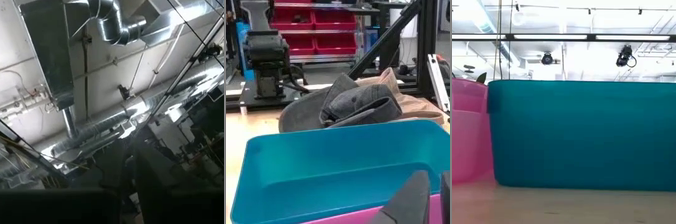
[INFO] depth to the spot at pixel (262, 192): 44.5cm.
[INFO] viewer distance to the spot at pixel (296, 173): 47.1cm.
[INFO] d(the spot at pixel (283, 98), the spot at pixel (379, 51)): 25.5cm.
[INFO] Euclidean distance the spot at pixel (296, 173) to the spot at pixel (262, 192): 5.1cm.
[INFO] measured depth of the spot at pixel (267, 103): 77.2cm.
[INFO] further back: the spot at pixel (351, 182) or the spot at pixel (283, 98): The spot at pixel (283, 98).
